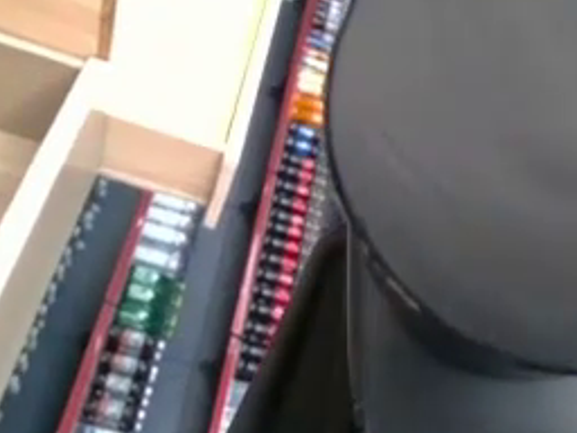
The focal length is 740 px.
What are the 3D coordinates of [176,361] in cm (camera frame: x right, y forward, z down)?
(-37.4, 261.7, 50.8)

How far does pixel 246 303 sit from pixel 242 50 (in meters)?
1.862

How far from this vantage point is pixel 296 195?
126.63 inches

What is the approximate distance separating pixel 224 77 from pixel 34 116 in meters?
0.245

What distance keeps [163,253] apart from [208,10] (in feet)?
6.167

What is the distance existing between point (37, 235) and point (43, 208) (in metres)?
0.030

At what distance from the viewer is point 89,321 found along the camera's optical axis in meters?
2.613

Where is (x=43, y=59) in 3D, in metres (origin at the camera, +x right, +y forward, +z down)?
(-0.285, 0.960, -0.185)

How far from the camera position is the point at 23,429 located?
233.6 centimetres

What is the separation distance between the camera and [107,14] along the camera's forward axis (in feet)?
2.971

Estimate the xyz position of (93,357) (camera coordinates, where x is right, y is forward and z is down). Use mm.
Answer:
(-614, 2477, 459)

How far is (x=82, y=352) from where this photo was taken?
2532mm

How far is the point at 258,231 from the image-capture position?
302.3 cm

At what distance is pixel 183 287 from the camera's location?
9.081 feet

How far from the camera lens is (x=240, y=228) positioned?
310.3 centimetres

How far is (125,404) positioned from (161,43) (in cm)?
168.4

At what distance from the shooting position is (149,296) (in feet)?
8.799
